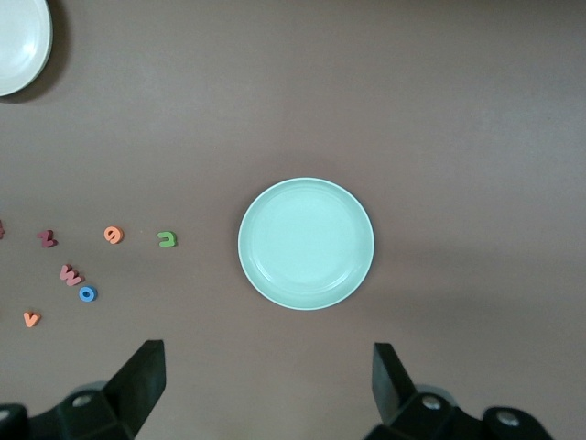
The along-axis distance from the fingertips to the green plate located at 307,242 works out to 37.2cm.
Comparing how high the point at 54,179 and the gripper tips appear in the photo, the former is higher.
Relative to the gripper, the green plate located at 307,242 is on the right.
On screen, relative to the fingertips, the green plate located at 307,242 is higher.
